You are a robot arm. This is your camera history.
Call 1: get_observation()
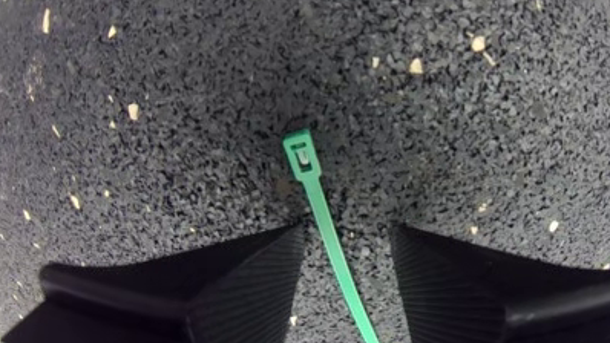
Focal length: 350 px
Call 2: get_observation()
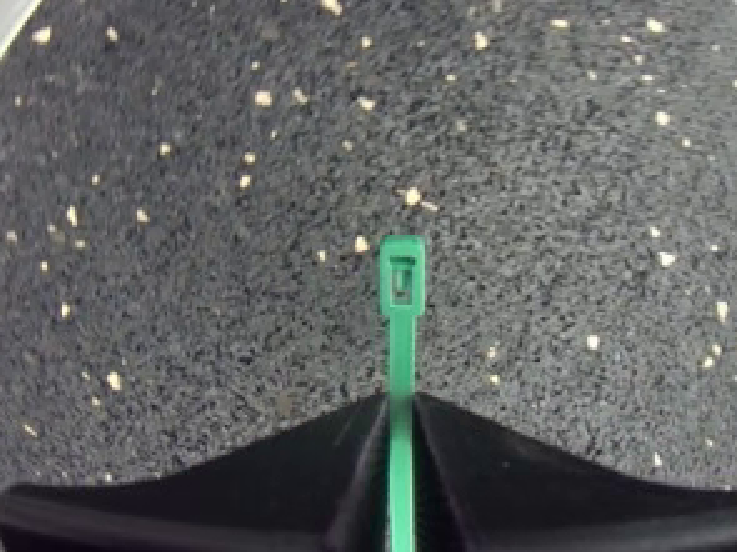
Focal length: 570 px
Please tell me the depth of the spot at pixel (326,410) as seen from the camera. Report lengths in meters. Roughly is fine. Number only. 0.18
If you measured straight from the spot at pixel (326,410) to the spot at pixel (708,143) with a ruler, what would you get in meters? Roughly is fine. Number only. 0.17
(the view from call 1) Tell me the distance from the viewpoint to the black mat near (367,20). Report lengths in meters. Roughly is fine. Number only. 0.09
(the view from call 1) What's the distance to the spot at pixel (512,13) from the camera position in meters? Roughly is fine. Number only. 0.09
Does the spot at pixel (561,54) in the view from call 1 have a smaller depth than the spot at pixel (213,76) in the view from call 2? yes
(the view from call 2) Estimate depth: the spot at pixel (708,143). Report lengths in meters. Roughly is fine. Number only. 0.18
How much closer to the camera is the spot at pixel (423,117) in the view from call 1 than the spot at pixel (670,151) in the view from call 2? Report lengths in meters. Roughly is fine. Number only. 0.08
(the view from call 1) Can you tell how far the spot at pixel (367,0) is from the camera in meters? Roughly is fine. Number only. 0.09
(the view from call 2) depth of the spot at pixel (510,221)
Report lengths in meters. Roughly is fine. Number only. 0.18
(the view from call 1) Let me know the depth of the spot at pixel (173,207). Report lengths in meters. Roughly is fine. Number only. 0.12
